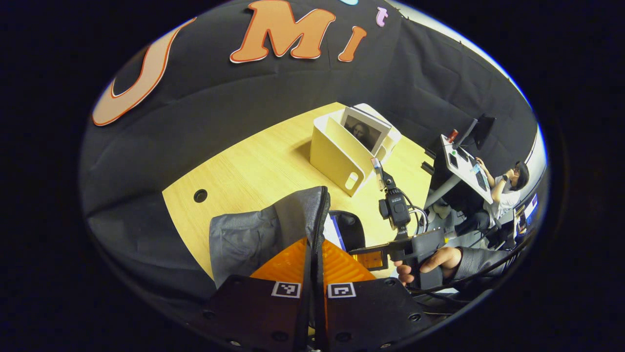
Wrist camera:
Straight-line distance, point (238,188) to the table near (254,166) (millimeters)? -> Around 117 mm.
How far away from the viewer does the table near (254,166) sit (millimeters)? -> Roughly 555 mm.
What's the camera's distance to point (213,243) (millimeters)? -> Somewhere near 330 mm.
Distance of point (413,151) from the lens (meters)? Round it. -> Its depth is about 0.72 m.
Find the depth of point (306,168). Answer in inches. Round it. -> It's about 23 in away.
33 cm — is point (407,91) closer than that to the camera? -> No.
